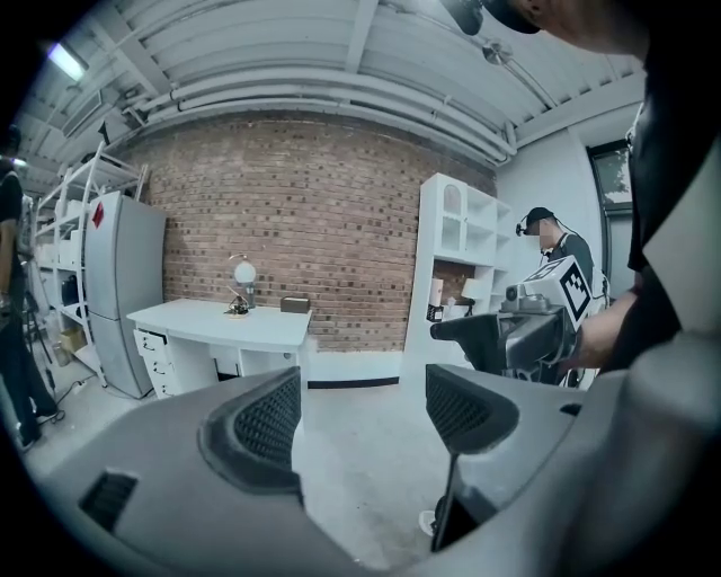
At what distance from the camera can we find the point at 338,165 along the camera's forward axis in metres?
1.23

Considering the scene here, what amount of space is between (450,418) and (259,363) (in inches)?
47.70

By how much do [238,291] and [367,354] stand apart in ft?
4.08

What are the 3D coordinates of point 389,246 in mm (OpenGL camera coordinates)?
(226, 340, -1417)

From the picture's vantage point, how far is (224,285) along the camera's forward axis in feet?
3.83

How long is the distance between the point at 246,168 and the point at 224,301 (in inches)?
44.03

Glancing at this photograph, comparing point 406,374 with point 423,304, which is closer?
point 423,304

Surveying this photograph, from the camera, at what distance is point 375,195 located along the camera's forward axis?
4.377 ft

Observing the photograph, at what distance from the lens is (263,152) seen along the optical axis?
1.08 metres

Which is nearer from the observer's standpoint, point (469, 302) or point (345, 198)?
point (345, 198)

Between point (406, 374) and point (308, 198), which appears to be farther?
point (406, 374)

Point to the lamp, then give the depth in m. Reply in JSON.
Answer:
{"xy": [245, 273], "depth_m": 0.910}

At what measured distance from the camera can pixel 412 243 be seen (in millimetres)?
1459

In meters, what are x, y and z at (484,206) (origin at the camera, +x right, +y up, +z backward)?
(1.183, 0.769, -1.352)

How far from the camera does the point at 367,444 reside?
893 mm

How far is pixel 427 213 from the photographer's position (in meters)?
1.25

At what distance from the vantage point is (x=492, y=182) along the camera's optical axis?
62.71 inches

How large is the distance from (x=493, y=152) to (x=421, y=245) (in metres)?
1.38
